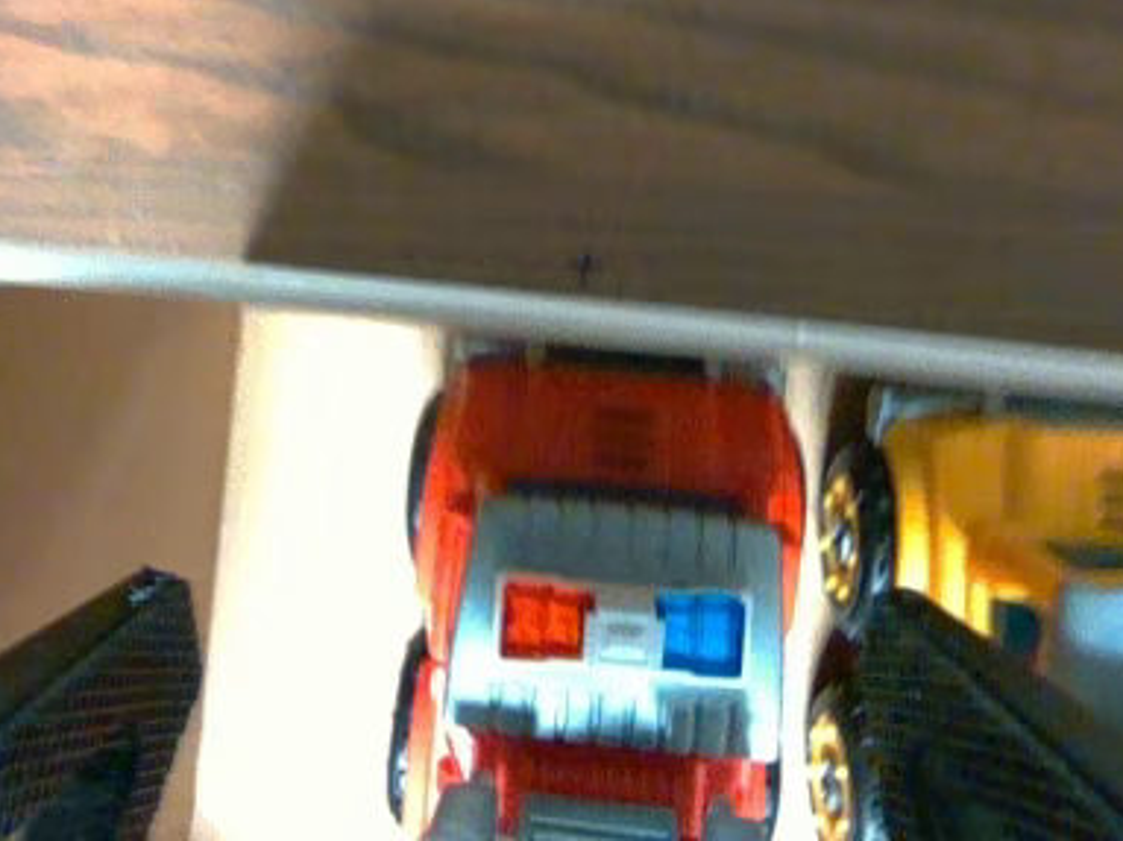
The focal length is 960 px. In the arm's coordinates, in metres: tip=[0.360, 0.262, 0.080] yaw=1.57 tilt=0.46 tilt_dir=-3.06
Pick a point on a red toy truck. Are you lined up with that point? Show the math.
Red toy truck: at (605, 493)
Going straight down, the gripper lands at: (525, 622)
Offset right in the picture ≈ 0.009 m
Offset up in the picture ≈ 0.012 m
Picture right, in the arm's axes = (cos(yaw), sin(yaw)) = (cos(1.57), sin(1.57)) = (0.001, 1.000)
Picture up, in the arm's axes = (-sin(yaw), cos(yaw)) = (-1.000, 0.001)
Move = offset right × picture right + offset up × picture up = 0.009 × (0.001, 1.000) + 0.012 × (-1.000, 0.001) = (-0.012, 0.009) m
New position = tip + move = (0.360, 0.262) + (-0.012, 0.009) = (0.348, 0.271) m
Length of the move = √((-0.012)² + 0.009²) = 0.015 m
Lined up (within 0.02 m)? 0.015 < 0.02, so yes
